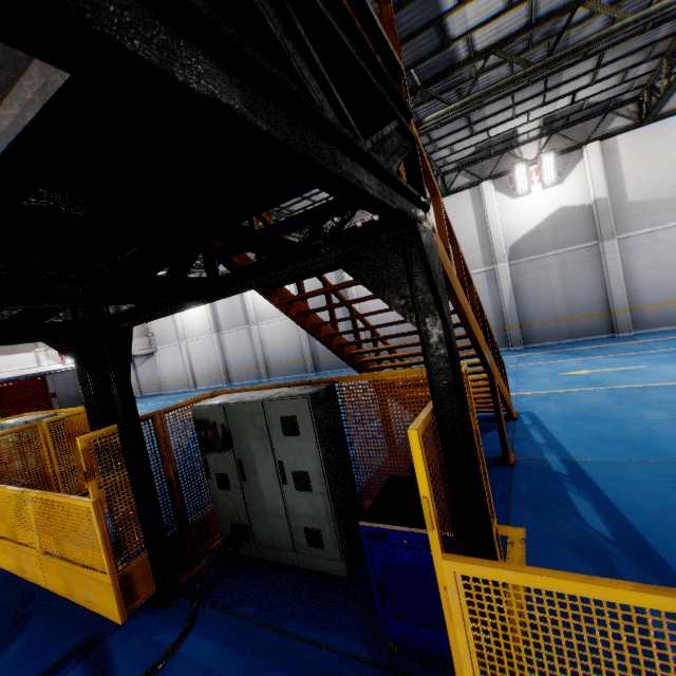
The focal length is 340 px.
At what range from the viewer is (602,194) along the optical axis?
1377 centimetres

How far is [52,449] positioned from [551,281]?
18.1 m

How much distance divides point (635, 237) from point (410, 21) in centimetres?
1242

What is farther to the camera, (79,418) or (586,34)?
(586,34)

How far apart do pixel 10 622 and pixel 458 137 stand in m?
17.3

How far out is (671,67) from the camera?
1148 cm

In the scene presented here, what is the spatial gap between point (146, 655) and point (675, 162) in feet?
65.9

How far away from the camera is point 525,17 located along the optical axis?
8086mm

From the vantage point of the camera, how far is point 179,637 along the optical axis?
356 cm

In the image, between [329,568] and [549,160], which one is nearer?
[329,568]

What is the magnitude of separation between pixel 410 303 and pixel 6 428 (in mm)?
10955

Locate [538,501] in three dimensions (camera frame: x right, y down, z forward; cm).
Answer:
(274, 223, 463)

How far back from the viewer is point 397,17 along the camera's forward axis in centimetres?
735

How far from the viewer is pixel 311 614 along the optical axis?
3.56 metres

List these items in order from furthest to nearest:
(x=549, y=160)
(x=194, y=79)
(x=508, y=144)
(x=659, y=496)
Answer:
(x=508, y=144) → (x=549, y=160) → (x=659, y=496) → (x=194, y=79)

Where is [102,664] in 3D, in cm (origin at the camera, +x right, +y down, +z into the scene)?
(-241, 336, 347)

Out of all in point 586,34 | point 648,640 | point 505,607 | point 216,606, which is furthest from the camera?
point 586,34

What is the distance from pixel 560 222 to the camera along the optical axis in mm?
14742

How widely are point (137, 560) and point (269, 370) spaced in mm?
19690

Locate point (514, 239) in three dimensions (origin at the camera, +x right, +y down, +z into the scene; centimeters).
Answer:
(819, -457, 1565)

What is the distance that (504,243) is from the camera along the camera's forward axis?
620 inches

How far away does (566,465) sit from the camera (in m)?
5.36

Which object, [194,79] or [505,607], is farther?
[505,607]
